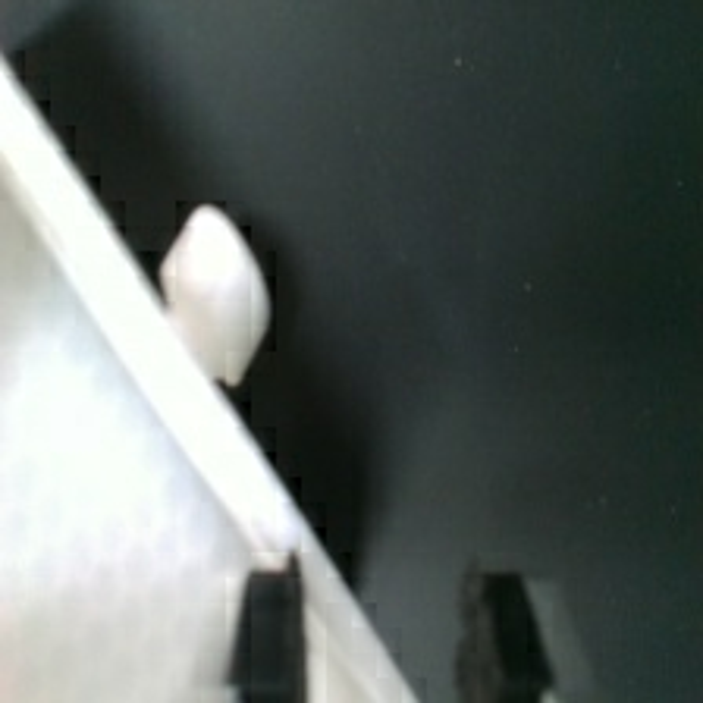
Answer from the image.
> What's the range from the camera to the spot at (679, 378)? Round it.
About 0.12 m.
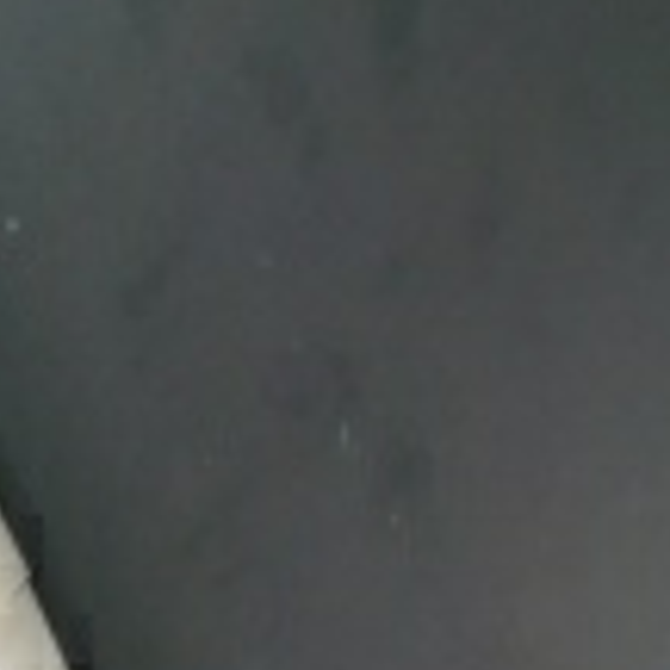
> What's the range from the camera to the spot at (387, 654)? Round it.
About 0.22 m.
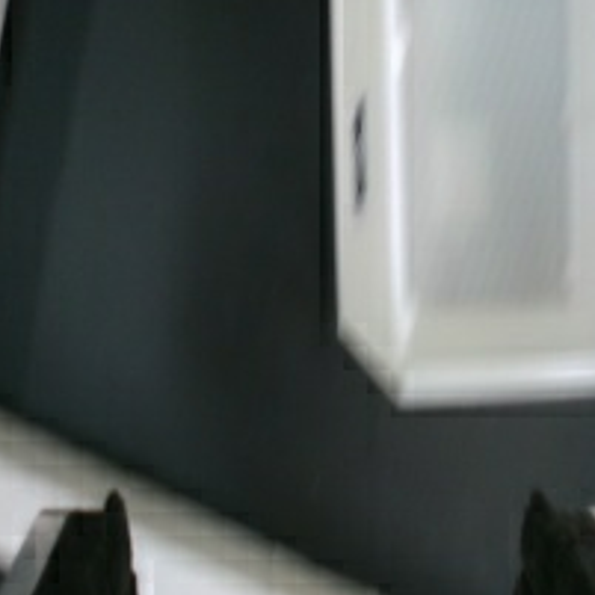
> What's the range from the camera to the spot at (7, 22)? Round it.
About 0.20 m.
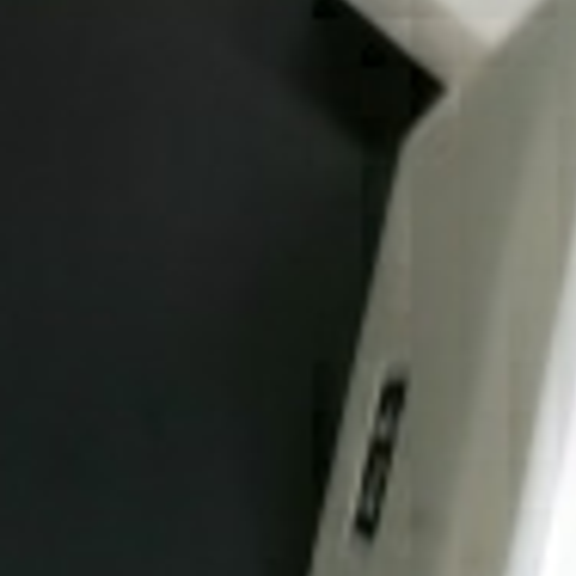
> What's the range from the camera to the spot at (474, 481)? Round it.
About 0.15 m.
